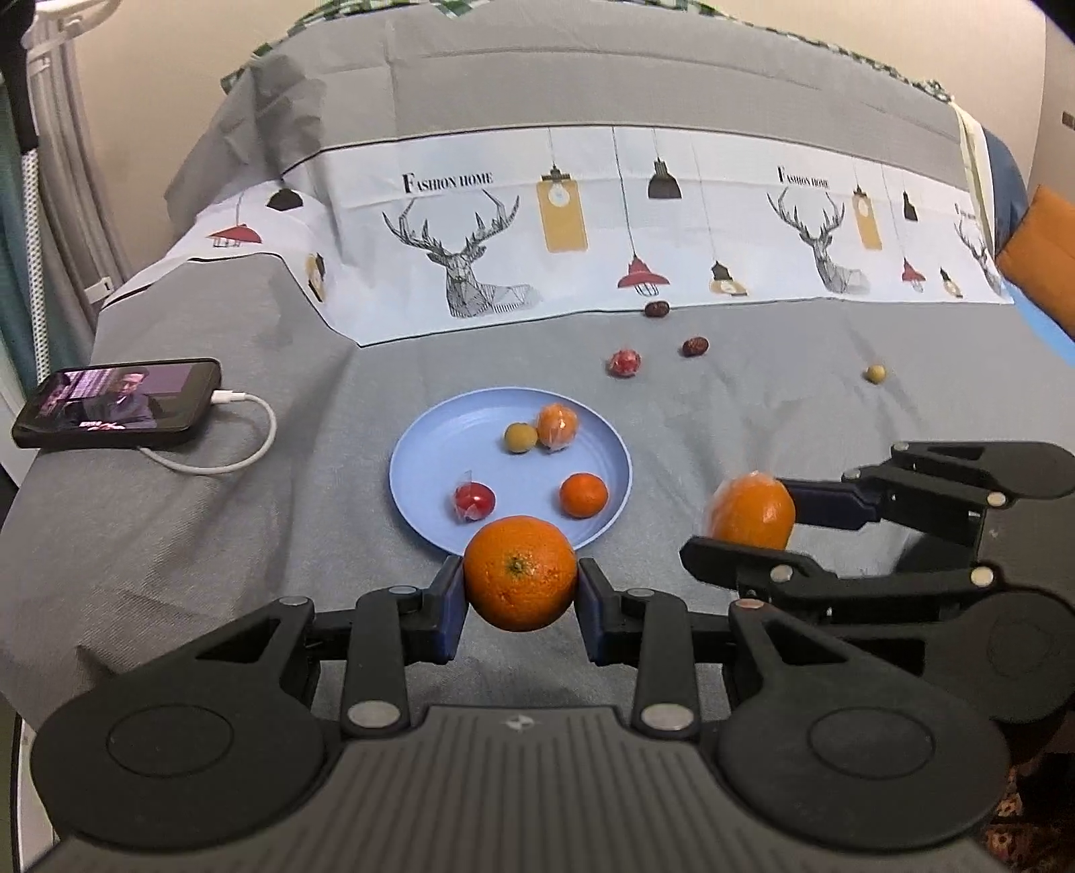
Q: If this image had been mistakenly mirrored left-to-right, on which side of the small yellow fruit located at (874, 375) would the large orange located at (521, 573) appear, left or right?
Options: right | left
A: right
Q: If a vertical line is drawn on the image halfway between the phone and the large orange located at (521, 573), is the phone to its left or right?
Options: left | right
A: left
Q: Which way should a wrist camera swing, left or right, to re-center its view from the yellow-green fruit located at (521, 438) to the small yellow fruit located at (874, 375)?
Options: right | left
A: right
Q: Which half of the photo would you search to find the part of the grey bed cover located at (202, 538), right or left?
Options: left | right
A: left
Q: When rendering a z-buffer whose values increase with distance from the camera, which has the larger value, the wrapped orange fruit located at (556, 425) or the phone?
Options: the wrapped orange fruit | the phone
A: the wrapped orange fruit
Q: Does a leftward nudge carry the phone away from the centre or toward the centre of the image?
Options: toward the centre | away from the centre
A: away from the centre
